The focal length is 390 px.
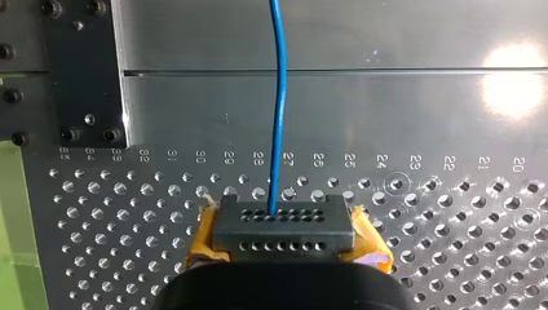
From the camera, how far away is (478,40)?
0.221m

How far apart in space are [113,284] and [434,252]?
9.30 inches

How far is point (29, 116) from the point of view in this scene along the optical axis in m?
0.273

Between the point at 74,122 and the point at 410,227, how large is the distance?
0.773ft

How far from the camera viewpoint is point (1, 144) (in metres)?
0.281

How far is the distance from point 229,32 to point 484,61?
150mm

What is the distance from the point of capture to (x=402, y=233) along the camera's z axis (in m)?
0.257

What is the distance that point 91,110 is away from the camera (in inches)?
10.26

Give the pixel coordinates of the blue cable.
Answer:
(278, 97)

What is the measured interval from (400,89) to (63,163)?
23.4 cm

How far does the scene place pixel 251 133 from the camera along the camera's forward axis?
0.254 m

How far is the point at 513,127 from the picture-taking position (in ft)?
0.758

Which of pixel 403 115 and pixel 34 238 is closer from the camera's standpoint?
pixel 403 115

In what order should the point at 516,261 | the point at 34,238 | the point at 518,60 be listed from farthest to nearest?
1. the point at 34,238
2. the point at 516,261
3. the point at 518,60

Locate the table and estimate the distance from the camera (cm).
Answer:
(400,116), 23.8 cm

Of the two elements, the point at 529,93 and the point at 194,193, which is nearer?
the point at 529,93

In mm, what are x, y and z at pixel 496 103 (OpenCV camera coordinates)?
(130, -36, 229)

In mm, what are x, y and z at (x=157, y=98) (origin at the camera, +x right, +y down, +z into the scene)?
(-78, -44, 257)

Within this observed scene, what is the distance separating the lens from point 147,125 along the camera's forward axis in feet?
0.863
